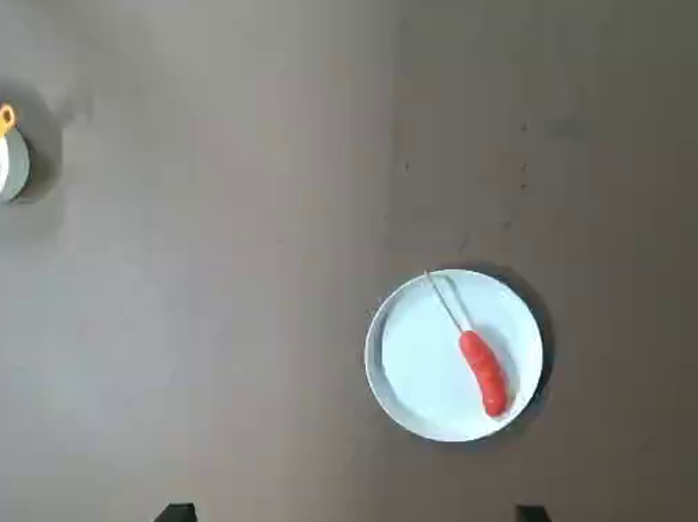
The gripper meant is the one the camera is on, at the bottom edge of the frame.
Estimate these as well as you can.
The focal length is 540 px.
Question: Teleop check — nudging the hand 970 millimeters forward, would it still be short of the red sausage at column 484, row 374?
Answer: Nope.

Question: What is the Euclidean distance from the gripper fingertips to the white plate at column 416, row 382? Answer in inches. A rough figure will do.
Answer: It's 17 inches.

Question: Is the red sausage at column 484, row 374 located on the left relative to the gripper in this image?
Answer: Nope.

